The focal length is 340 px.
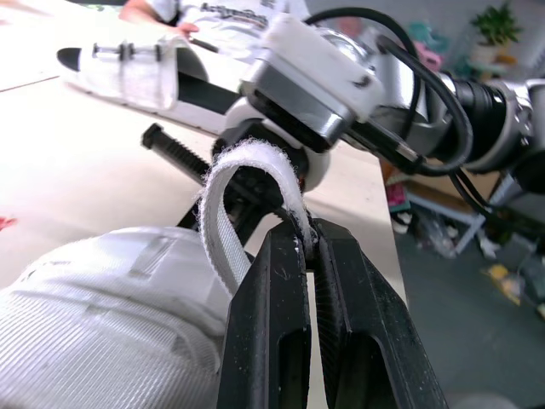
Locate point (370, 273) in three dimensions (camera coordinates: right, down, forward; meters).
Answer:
(0.020, 0.015, 0.070)

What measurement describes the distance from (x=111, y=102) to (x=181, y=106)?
0.08 meters

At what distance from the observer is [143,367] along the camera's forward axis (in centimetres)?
9.4

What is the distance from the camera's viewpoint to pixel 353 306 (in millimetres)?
62

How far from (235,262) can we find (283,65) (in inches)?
2.97

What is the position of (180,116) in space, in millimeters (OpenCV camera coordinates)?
(-99, -93, 352)

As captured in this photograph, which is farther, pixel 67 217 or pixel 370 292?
pixel 67 217

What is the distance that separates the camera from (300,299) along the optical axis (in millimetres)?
64

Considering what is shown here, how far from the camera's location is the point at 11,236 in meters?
0.18

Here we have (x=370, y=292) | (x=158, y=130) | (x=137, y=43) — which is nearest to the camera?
(x=370, y=292)

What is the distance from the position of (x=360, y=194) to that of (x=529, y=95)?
15.9cm

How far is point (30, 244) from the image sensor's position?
7.13 inches

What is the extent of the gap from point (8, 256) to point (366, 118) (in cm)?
18.8

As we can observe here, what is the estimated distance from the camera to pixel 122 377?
90mm

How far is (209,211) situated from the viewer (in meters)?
0.09

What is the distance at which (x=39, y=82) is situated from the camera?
13.51 inches

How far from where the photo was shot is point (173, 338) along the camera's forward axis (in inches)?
4.14

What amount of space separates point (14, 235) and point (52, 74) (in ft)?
0.86

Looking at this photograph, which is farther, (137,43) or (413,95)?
(137,43)

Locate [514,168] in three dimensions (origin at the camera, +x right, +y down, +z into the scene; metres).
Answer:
(0.204, -0.031, 0.280)

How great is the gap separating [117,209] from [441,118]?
0.23m

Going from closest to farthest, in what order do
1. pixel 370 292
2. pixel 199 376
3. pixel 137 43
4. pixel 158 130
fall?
pixel 370 292 → pixel 199 376 → pixel 158 130 → pixel 137 43

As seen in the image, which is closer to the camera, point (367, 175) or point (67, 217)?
point (67, 217)
